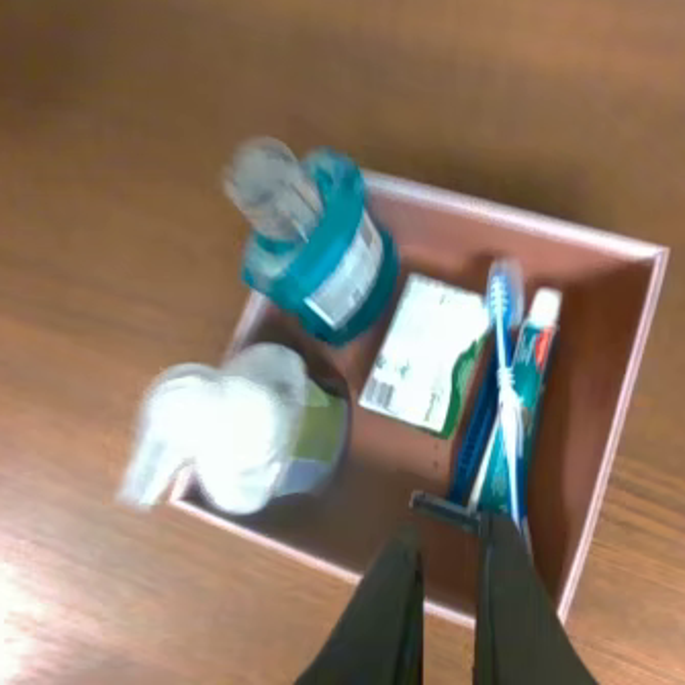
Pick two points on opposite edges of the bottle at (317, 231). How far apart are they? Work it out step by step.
True span ~ 7.0 cm
Edge pixels: (243, 267), (367, 208)
Span in pixels = sqrt((367 - 243)**2 + (267 - 208)**2) = 137 px
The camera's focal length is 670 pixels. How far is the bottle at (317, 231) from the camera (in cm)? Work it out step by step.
Depth = focal length * true span / span in pixels = 670 * 7.0 / 137 = 34.2 cm
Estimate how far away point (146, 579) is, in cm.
40.9
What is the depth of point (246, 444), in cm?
28.8
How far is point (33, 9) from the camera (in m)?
0.551
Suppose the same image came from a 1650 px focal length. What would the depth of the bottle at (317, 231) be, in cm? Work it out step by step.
Depth = focal length * true span / span in pixels = 1650 * 7.0 / 137 = 84.3 cm
